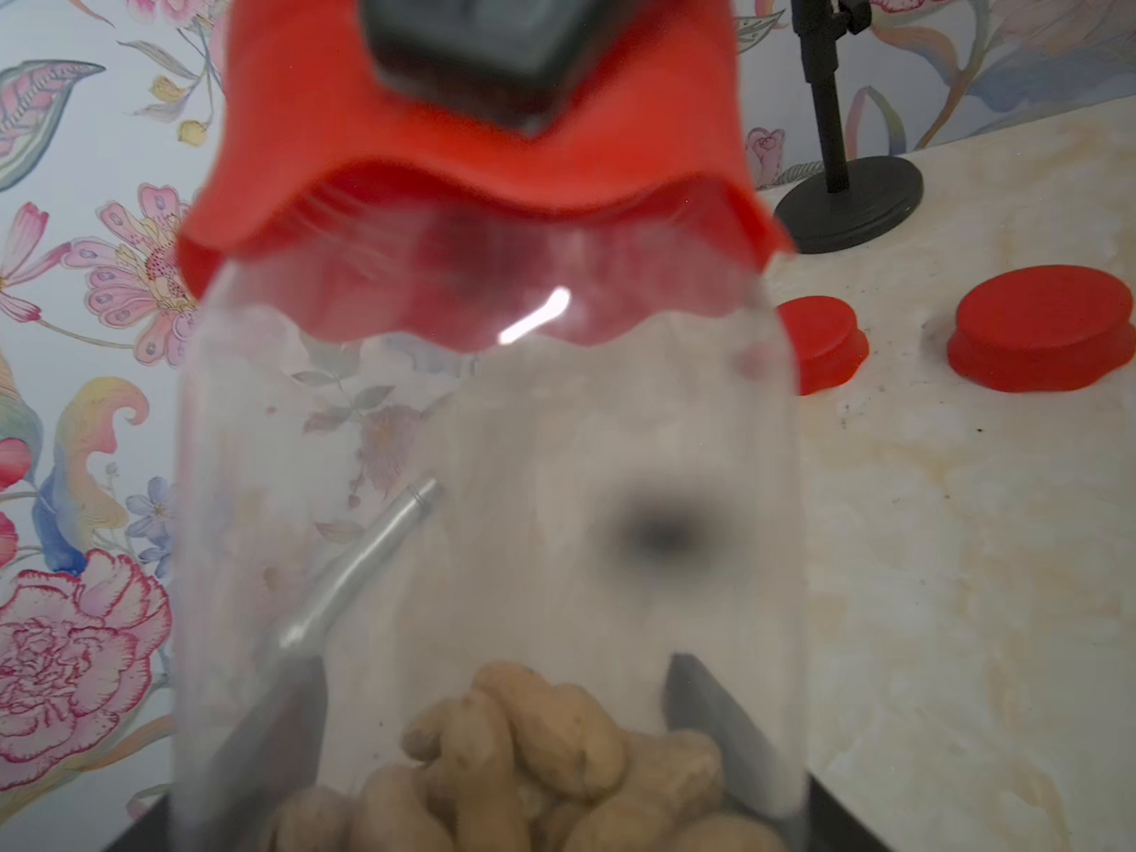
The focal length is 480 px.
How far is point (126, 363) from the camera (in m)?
0.386
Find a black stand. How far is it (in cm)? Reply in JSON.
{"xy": [858, 197], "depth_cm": 42.0}
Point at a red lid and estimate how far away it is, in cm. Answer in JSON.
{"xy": [1042, 324], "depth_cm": 25.9}
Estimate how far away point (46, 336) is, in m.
0.353
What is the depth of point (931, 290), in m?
0.342
